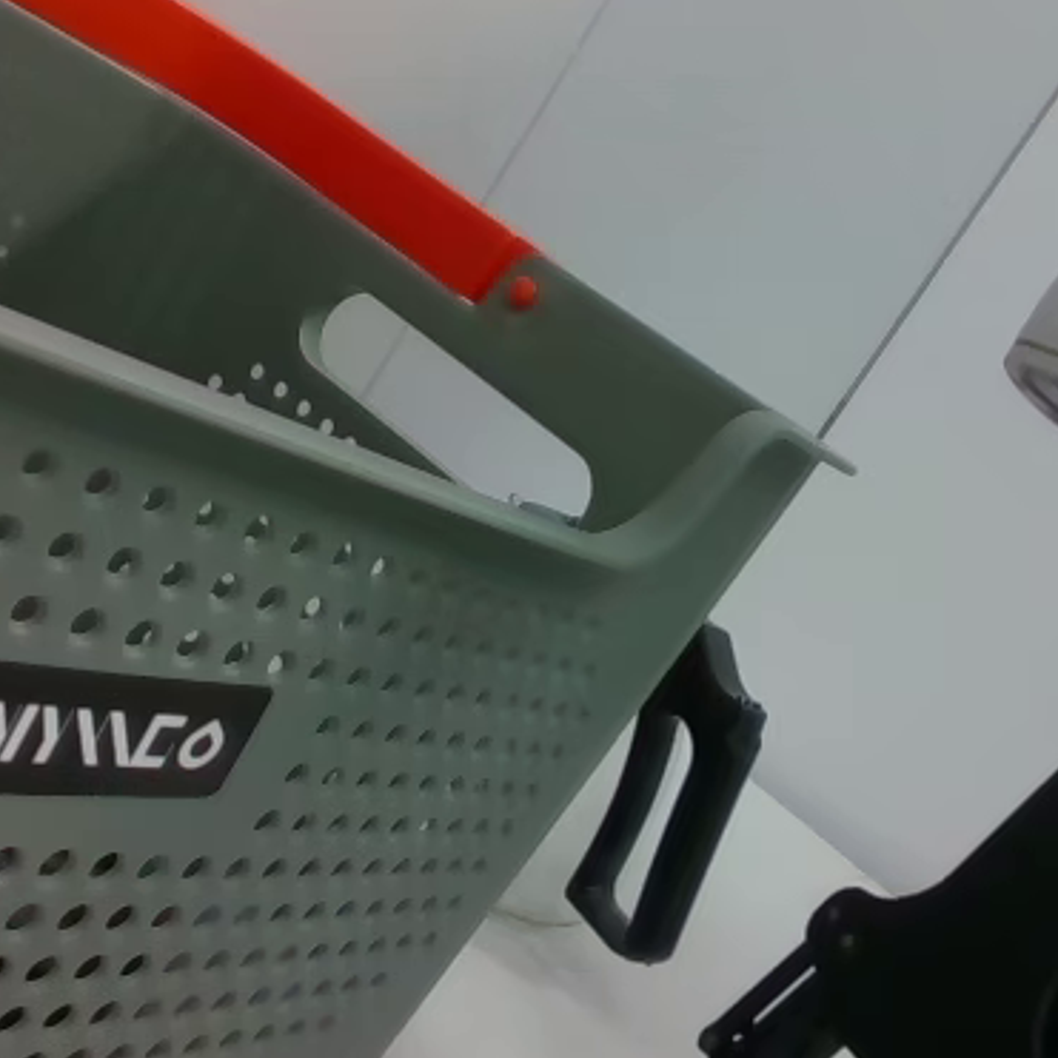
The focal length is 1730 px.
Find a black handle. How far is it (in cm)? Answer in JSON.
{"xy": [702, 697], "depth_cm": 54.5}
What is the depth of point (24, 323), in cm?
20.4
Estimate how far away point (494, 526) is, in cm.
28.1
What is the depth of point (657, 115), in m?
0.69
